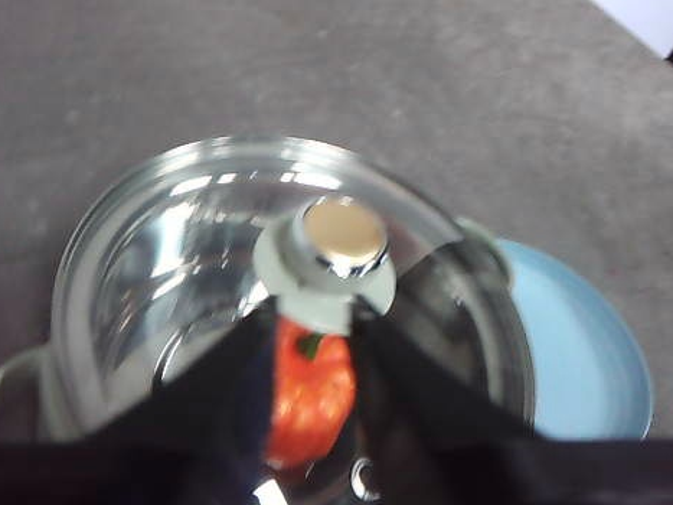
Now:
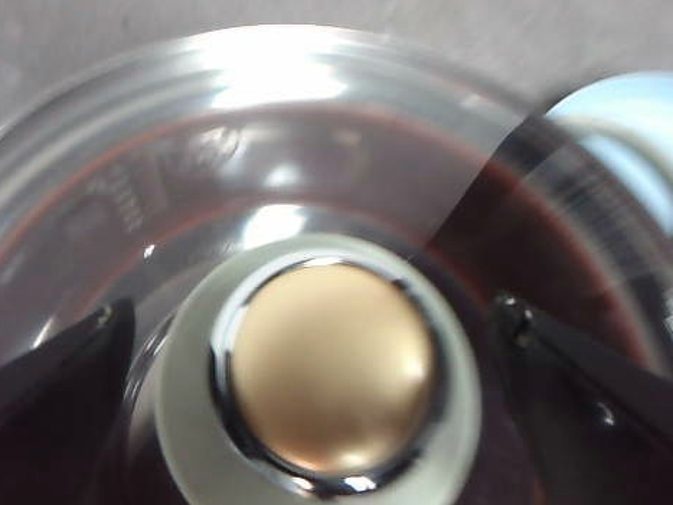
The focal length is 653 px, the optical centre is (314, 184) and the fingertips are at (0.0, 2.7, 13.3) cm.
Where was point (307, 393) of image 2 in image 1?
[338, 234]
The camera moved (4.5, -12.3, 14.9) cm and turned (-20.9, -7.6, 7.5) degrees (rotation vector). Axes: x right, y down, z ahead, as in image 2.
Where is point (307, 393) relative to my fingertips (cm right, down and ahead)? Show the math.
Match in image 1: (338, 234)
Lens distortion: small
Without the rotation = (338, 234) rotated by (20.9, 7.6, -7.5) degrees = (420, -20)
Shift in y = -20 - 393 = -413 px
Pixels from centre = -20 - 184 = -204 px
Depth = (focal length * move down - pixels from centre * move ahead) / shift = (653 * (-12.3) - (-204) * 14.9) / (-413) = (-8031.9 - (-3039.6)) / (-413) = -4992.3 / (-413) = 12.1 cm
Right of the camera = (x - centre x) * depth / focal length = (307 - 314) * 12.1 / 653 = -0.1 cm
Down from the camera = (y - centre y) * depth / focal length = (393 - 184) * 12.1 / 653 = 3.9 cm
Offset = (right, down, depth) - fingertips = (-0.1, 3.9, 12.1) - (0.0, 2.7, 13.3) = (-0.1, 1.2, -1.2) cm
Would closing now pinch that exact spot? yes
